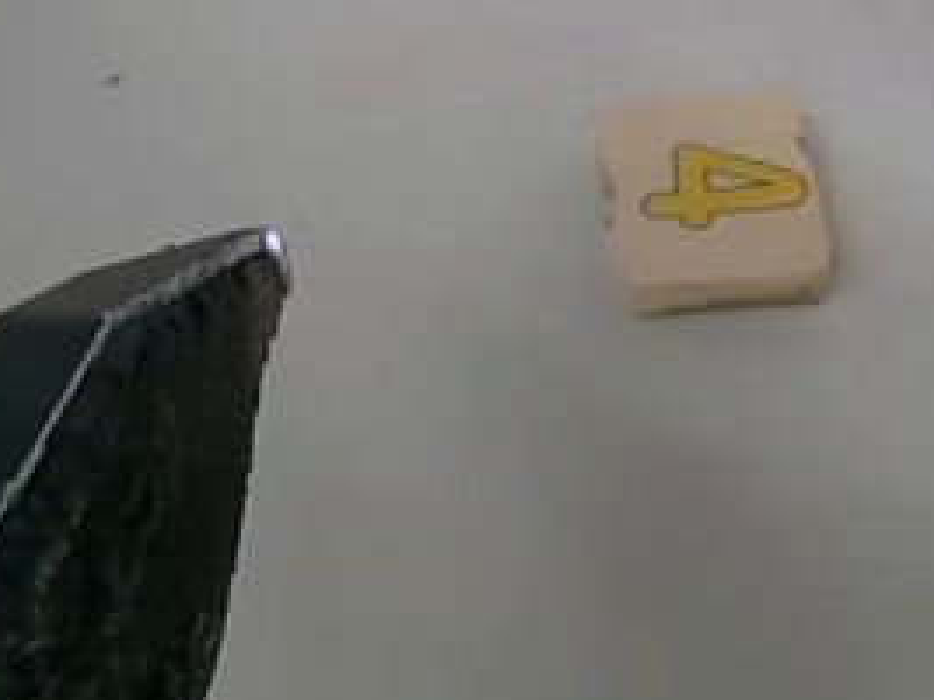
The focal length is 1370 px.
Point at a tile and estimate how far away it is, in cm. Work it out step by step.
Position in the image: (711, 183)
Endpoints: (610, 210), (819, 193)
Apparent span = √((819 - 610)² + (210 - 193)²) = 210 px
Actual span ≈ 2.6 cm
Depth = focal length · actual span / apparent span = 1370 · 2.6 / 210 = 17.0 cm
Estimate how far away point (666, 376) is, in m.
0.16
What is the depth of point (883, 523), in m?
0.14
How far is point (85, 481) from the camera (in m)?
0.07
